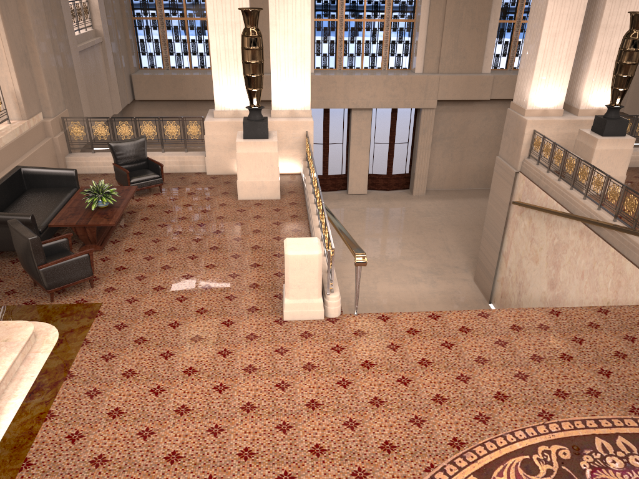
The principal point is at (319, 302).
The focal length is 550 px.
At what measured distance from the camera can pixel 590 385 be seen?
5.12 metres

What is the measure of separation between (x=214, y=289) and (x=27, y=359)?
83.8 inches

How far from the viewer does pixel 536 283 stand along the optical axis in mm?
10024

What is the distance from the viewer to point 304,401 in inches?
192

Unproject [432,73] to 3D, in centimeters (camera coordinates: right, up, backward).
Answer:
(335, 678, -1625)

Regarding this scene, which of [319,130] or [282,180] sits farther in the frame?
[319,130]

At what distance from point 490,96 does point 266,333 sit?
13.6 metres

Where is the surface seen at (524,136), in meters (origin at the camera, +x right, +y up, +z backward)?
(3.84, 3.10, -10.29)

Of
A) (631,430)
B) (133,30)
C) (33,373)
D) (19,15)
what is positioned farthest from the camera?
(133,30)

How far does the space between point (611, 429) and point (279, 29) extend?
26.2 ft

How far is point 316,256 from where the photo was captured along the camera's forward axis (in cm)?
565

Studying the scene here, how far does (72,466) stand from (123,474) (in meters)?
0.42

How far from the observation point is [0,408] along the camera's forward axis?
4757mm

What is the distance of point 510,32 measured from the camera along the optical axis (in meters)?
16.4

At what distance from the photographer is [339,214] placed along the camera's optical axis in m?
16.5

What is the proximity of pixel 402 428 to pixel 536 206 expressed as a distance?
21.2ft

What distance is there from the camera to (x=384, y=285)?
42.0 ft

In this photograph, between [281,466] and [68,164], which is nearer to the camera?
[281,466]

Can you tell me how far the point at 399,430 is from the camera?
460 centimetres

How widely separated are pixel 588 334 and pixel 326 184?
12996 millimetres

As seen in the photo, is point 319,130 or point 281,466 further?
point 319,130

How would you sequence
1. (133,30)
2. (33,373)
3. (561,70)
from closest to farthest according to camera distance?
(33,373) < (561,70) < (133,30)

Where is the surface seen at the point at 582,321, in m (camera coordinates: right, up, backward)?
(2.90, -0.21, -6.07)
